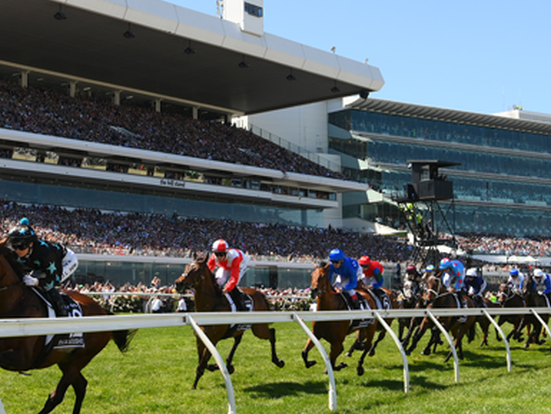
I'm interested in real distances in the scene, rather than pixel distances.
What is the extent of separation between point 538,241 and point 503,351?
48.7m

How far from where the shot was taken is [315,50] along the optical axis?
137 feet

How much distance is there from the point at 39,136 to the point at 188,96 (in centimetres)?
1424

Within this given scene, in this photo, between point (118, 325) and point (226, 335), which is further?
point (226, 335)

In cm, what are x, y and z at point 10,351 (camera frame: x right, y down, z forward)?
(-209, 114, 653)

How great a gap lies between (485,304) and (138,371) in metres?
9.39

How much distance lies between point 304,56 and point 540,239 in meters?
30.4

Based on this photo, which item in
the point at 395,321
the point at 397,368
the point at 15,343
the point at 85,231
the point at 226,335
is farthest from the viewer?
the point at 85,231

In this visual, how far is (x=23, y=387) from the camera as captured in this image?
928 cm

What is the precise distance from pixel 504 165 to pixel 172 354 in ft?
185

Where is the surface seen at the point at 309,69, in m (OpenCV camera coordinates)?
(1.72, -6.91, 41.72)

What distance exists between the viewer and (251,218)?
1831 inches

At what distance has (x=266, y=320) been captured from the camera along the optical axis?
27.4 feet

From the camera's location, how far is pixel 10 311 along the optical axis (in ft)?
22.6

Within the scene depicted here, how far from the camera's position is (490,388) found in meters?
10.3

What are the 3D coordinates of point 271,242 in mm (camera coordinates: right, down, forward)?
(-227, 1835, 42917)

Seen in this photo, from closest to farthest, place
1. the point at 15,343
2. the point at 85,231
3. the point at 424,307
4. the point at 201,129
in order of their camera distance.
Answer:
the point at 15,343, the point at 424,307, the point at 85,231, the point at 201,129

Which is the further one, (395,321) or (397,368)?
(395,321)

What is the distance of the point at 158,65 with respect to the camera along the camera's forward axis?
4092 centimetres

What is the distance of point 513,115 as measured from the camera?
68263mm

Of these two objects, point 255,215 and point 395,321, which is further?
point 255,215

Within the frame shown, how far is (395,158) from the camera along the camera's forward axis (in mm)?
60856

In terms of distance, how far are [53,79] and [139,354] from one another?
3159 cm
